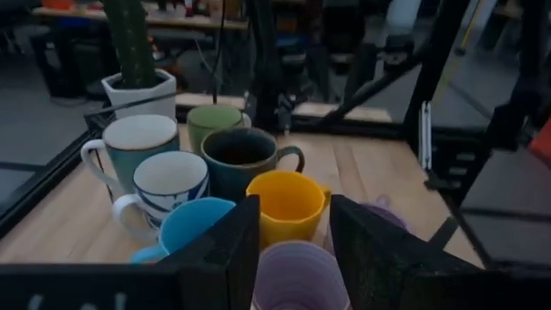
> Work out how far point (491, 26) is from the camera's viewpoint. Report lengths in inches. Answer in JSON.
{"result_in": 157.9}
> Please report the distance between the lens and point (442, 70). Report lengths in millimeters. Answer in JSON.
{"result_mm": 636}
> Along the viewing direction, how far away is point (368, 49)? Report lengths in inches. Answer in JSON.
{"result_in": 14.9}
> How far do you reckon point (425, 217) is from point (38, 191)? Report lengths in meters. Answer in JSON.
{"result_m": 0.660}
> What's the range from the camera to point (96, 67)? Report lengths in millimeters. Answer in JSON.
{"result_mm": 2608}
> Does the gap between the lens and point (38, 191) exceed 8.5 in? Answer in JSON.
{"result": true}
